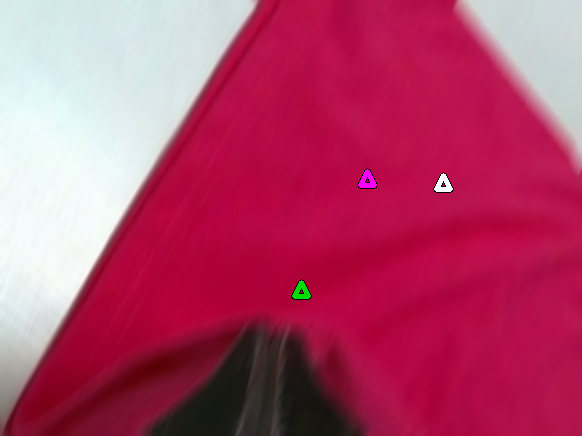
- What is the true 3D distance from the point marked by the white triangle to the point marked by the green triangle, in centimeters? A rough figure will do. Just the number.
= 12
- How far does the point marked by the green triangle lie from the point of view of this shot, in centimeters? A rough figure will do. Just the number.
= 29
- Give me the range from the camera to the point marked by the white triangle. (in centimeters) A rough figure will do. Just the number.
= 36
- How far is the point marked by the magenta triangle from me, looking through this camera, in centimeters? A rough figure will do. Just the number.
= 33
